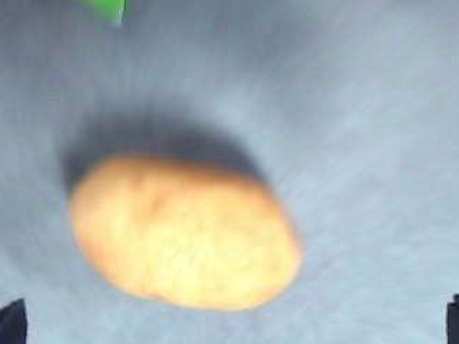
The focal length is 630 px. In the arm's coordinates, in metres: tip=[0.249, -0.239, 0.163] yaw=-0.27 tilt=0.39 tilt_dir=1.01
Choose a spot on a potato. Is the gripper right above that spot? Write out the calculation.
Potato: pixel (184, 234)
Going straight down, the gripper lands at: (207, 268)
Gap right in the image ~ -0.009 m
Gap up in the image ~ 0.012 m
Image right, in the arm's axes = (cos(yaw), sin(yaw)) = (cos(-0.27), sin(-0.27)) = (0.964, -0.267)
Image up, in the arm's axes = (-sin(yaw), cos(yaw)) = (0.267, 0.964)
Move = gap right * image right + gap up * image up = -0.009 * (0.964, -0.267) + 0.012 * (0.267, 0.964) = (-0.005, 0.014) m
Goal = tip + move = (0.249, -0.239) + (-0.005, 0.014) = (0.244, -0.225) m
Distance to move = sqrt((-0.005)**2 + 0.014**2) = 0.015 m
Lined up (within 0.02 m)? 0.015 < 0.02, so yes
